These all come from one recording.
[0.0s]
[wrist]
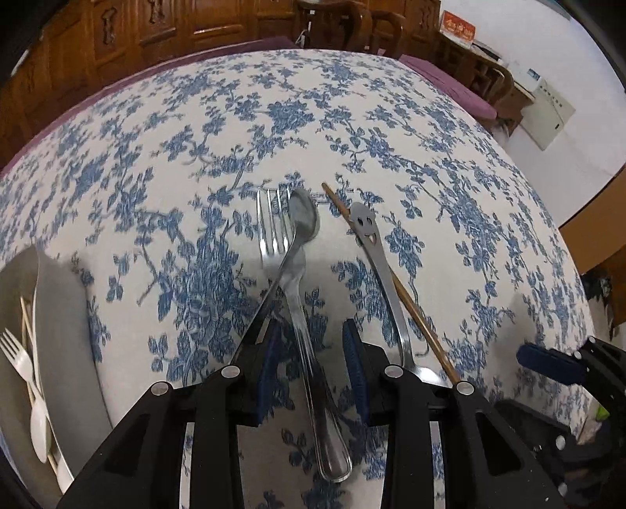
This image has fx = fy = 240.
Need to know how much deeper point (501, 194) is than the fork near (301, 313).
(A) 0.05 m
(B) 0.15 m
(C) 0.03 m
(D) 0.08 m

(D)

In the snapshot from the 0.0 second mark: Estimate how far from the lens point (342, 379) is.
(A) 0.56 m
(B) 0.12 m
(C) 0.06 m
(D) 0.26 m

(B)

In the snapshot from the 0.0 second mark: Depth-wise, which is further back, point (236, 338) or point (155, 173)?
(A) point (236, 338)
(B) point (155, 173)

(B)

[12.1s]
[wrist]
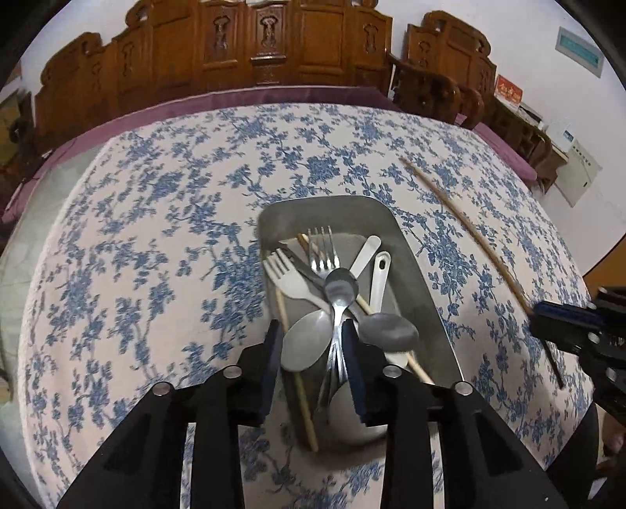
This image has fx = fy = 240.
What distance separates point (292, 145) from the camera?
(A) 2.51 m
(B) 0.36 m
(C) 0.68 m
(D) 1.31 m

(B)

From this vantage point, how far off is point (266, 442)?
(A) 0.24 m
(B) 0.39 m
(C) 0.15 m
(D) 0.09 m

(C)

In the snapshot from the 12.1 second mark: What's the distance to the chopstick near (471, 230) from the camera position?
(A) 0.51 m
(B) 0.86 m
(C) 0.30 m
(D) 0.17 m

(C)

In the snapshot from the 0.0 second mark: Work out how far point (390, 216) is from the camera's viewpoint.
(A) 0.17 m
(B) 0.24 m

(A)

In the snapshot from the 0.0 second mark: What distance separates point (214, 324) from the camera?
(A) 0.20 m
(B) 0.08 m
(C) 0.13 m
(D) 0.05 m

(C)

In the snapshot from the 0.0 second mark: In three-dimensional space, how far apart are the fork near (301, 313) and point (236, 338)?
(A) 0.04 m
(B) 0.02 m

(A)

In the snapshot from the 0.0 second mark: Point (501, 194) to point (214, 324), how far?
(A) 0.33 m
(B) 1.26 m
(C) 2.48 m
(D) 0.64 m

(A)

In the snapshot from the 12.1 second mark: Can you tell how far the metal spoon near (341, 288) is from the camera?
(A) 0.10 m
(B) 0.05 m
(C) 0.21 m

(C)

